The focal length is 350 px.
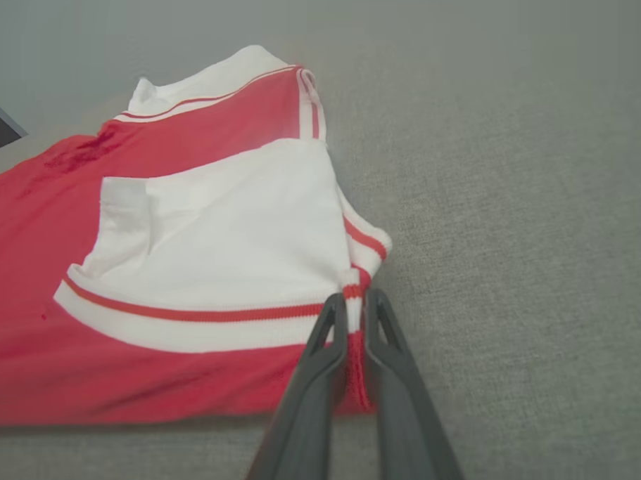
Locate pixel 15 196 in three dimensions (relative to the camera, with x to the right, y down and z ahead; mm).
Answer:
(-232, -33, 281)

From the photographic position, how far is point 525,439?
0.327 feet

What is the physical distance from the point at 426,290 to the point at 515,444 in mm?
60

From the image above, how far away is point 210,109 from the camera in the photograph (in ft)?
0.835

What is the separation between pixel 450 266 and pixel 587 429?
7.0cm

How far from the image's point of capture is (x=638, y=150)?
138 mm

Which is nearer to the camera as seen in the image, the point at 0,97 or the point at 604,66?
the point at 604,66

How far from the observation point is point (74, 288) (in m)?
0.176

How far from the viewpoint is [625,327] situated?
10.5 cm

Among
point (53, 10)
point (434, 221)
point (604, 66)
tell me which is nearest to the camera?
point (434, 221)

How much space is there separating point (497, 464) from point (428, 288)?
64 mm

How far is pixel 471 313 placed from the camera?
0.408 feet

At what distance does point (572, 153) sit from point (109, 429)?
237 mm

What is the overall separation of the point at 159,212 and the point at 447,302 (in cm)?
15.1

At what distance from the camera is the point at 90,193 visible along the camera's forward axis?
0.246 metres

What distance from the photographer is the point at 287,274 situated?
0.139 meters

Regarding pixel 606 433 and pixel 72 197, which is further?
pixel 72 197

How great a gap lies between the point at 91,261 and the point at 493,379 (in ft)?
0.627

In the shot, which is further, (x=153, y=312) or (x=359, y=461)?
(x=153, y=312)

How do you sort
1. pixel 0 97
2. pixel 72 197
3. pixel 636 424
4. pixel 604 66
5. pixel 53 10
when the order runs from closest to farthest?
pixel 636 424, pixel 604 66, pixel 72 197, pixel 53 10, pixel 0 97

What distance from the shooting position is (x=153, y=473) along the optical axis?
5.28 inches

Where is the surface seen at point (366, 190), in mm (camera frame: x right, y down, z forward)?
(22, -24, 172)

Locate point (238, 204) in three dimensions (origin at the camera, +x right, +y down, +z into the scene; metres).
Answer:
(-0.040, -0.017, 0.176)
